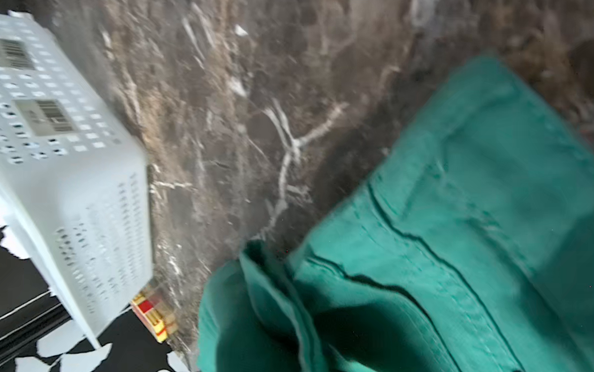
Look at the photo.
Q: Could you estimate how far the pants at (521,246) is from the camera? Answer in a sentence.
A: Judging by eye, the pants at (521,246) are 0.096 meters from the camera.
Q: Which is closer to where the photo was taken from, pixel (570,233) or the white perforated basket at (41,152)? Answer in a sentence.
A: When pixel (570,233) and the white perforated basket at (41,152) are compared by distance to the camera, the closer is pixel (570,233).
Q: distance camera pixel (314,61)
Answer in a sentence.
A: The camera is separated from pixel (314,61) by 0.151 meters.
Q: farther from camera: pixel (415,264) or pixel (182,262)? Answer in a sentence.
A: Comparing pixel (182,262) and pixel (415,264), the more distant object is pixel (182,262).
